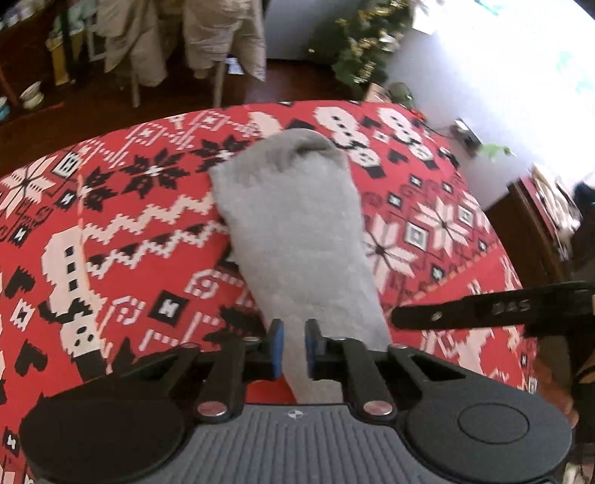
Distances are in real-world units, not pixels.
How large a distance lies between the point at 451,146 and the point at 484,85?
324 millimetres

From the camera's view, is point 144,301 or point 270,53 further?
point 270,53

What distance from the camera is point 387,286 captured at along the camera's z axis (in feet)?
0.918

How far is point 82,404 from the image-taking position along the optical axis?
0.148 feet

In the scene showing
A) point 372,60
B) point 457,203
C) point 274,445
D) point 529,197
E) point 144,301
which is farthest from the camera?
point 372,60

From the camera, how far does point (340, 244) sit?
0.235 m

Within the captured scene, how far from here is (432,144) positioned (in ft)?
1.449

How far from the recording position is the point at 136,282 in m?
0.211

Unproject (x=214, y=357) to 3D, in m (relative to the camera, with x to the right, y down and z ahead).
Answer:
(-0.026, 0.036, 0.080)

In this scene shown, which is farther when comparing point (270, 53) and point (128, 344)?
point (270, 53)

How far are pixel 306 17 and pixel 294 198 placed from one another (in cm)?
142.4

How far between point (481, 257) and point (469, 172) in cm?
84.9

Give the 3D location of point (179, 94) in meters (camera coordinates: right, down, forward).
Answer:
(-0.511, -0.653, 1.030)

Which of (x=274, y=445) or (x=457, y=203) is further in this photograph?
(x=457, y=203)

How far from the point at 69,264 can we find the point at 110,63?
0.971m

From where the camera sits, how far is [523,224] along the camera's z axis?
562 mm

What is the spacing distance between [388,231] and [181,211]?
0.224 m

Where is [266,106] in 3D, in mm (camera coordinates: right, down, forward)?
(-43, -190, 360)

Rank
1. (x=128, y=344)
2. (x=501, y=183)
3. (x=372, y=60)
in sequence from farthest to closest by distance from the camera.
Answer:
(x=372, y=60), (x=501, y=183), (x=128, y=344)

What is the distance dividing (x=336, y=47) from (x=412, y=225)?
1.276m

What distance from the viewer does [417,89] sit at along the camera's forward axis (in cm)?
111.3

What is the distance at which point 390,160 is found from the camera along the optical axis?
37.8cm

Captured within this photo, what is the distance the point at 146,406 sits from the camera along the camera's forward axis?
5.0 centimetres
